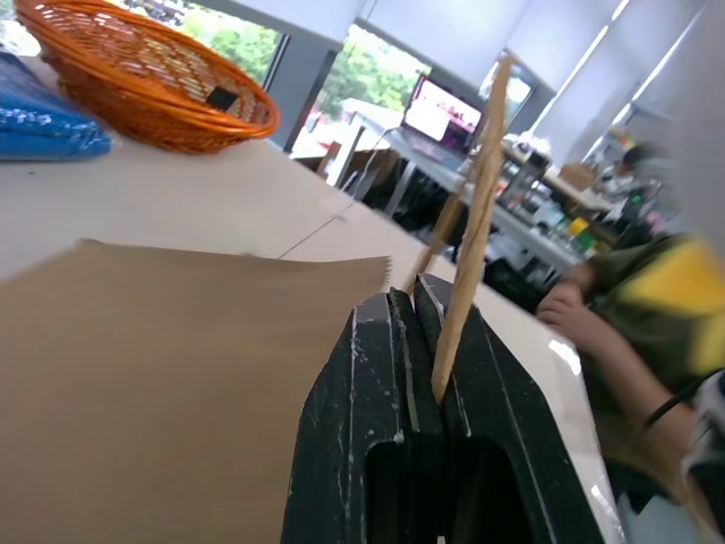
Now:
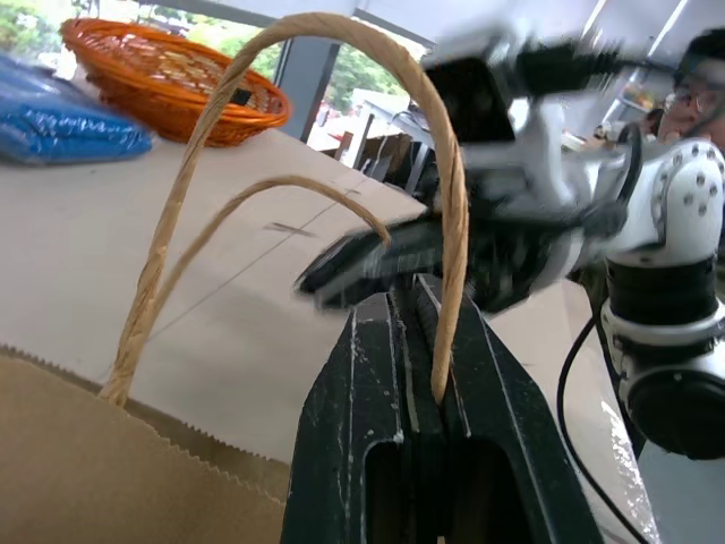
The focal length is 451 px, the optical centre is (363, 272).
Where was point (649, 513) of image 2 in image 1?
out of view
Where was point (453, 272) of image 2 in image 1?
moved
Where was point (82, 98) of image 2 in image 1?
[32, 82]
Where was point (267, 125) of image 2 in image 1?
[251, 136]
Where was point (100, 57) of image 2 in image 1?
[57, 36]
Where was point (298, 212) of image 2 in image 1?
[275, 240]
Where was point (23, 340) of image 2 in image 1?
out of view
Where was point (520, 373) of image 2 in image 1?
on the gripper
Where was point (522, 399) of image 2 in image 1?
on the gripper
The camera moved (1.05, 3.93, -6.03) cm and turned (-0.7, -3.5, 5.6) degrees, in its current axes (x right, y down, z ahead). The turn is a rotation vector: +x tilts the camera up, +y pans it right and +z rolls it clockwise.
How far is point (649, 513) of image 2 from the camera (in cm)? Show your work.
Match in image 1: out of view, so can't triangulate
Estimated depth ~ 33.2 cm
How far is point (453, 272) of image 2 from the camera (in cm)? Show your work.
Match in image 1: it moved, so can't triangulate
Estimated depth ~ 6.5 cm
